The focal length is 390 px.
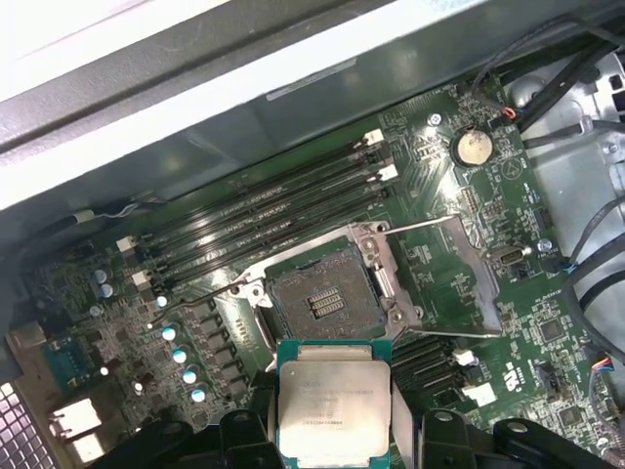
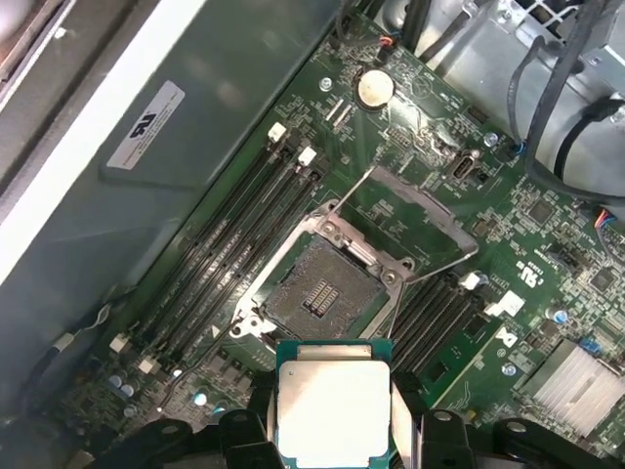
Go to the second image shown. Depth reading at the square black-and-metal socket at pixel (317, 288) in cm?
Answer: about 23.3 cm
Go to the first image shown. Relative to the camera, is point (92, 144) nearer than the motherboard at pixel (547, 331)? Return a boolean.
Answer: true
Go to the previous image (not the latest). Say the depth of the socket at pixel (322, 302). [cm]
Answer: about 23.4 cm
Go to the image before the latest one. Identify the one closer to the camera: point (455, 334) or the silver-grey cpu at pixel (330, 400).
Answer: the silver-grey cpu at pixel (330, 400)
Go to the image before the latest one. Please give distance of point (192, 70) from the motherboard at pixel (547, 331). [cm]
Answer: about 25.5 cm
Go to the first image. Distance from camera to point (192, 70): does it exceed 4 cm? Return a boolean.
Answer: true
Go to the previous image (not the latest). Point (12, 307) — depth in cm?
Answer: about 18.7 cm
